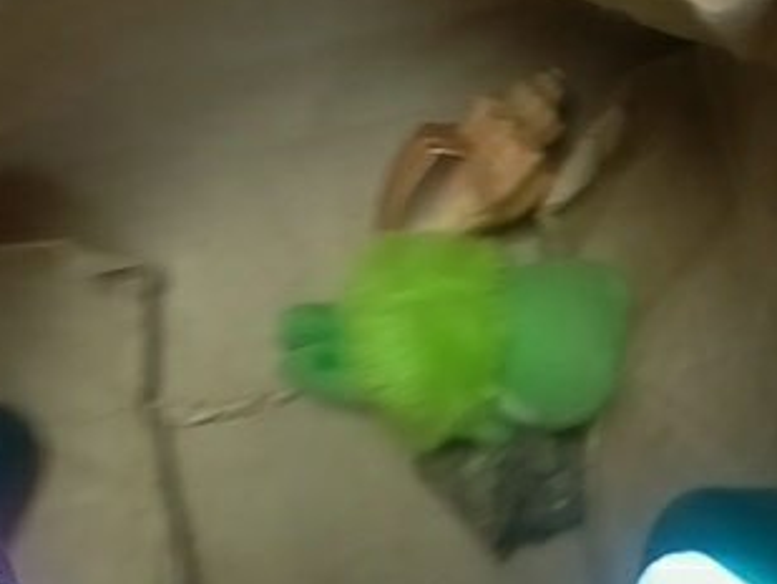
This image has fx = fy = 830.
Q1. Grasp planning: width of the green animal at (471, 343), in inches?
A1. Probably around 1.7 in.

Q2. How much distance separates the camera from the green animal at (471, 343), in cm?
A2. About 16.9 cm from the camera.

